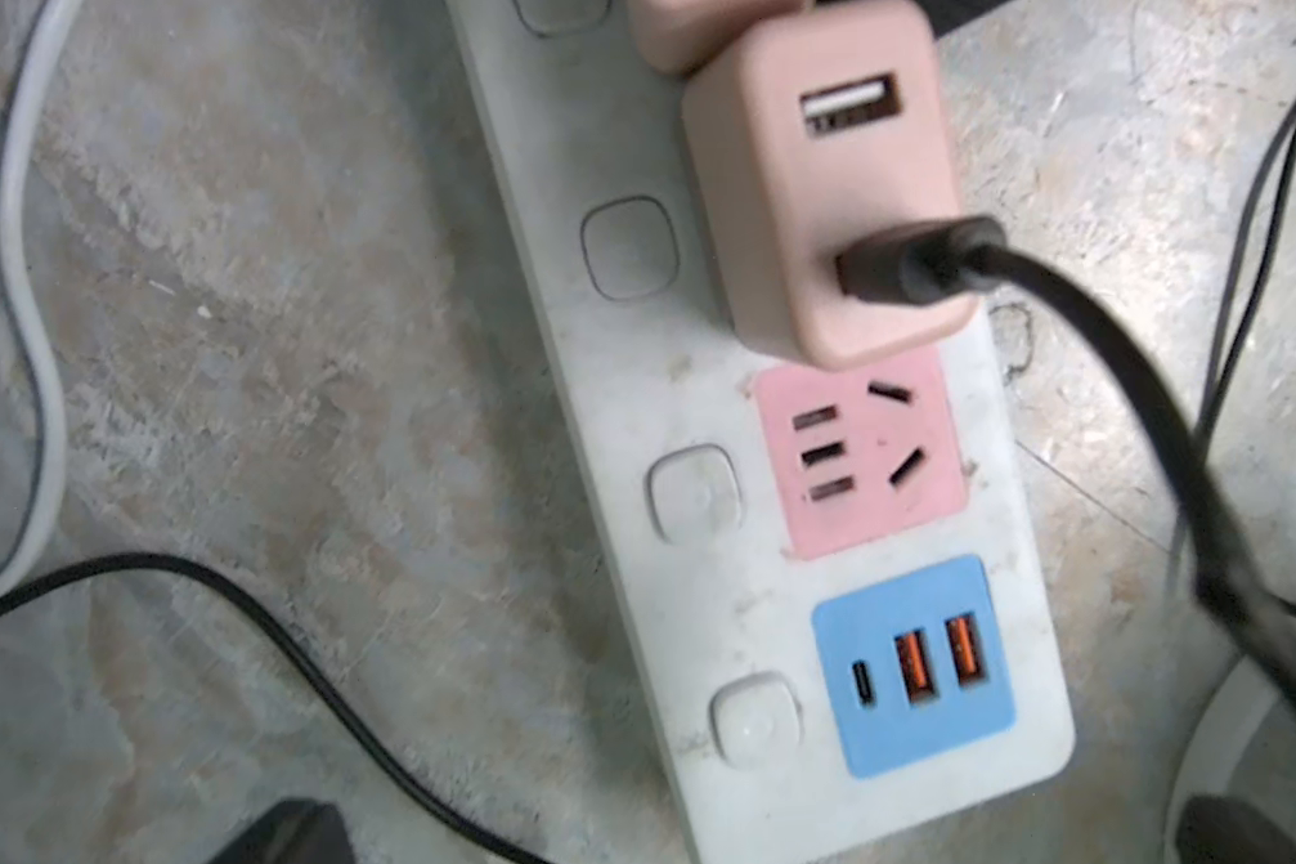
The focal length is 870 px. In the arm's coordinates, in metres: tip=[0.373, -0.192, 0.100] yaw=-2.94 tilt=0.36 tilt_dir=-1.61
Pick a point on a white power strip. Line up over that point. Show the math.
White power strip: at (796, 650)
Going straight down, the gripper lands at: (731, 609)
Offset right in the image ≈ 0.012 m
Offset up in the image ≈ -0.008 m
Image right, in the arm's axes = (cos(yaw), sin(yaw)) = (cos(-2.94), sin(-2.94)) = (-0.980, -0.200)
Image up, in the arm's axes = (-sin(yaw), cos(yaw)) = (0.200, -0.980)
Move = offset right × image right + offset up × image up = 0.012 × (-0.980, -0.200) + (-0.008) × (0.200, -0.980) = (-0.013, 0.005) m
New position = tip + move = (0.373, -0.192) + (-0.013, 0.005) = (0.360, -0.187) m
Length of the move = √((-0.013)² + 0.005²) = 0.014 m
Lined up already (within 0.02 m)? 0.014 < 0.02, so yes
